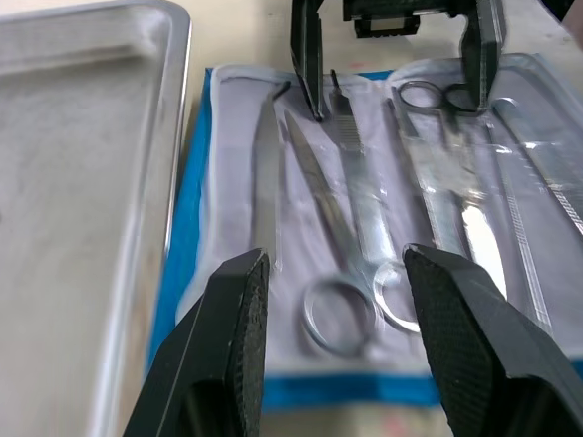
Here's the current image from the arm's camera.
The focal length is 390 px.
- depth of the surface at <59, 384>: 12 cm.
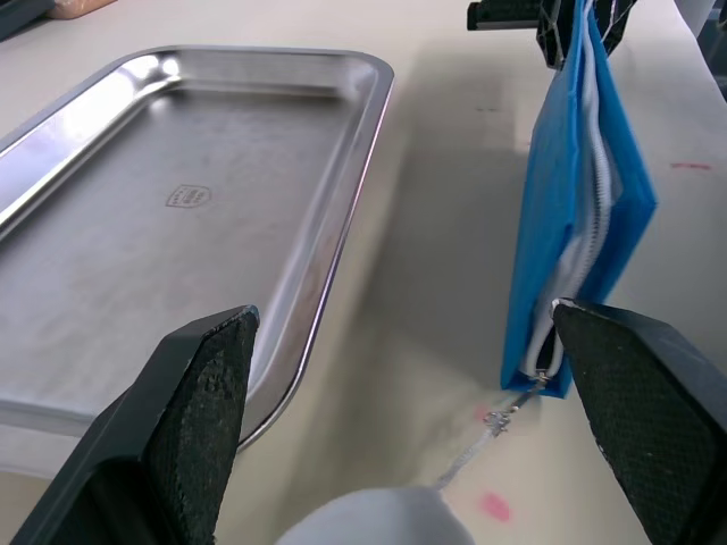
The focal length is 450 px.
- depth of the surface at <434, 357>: 16 cm.
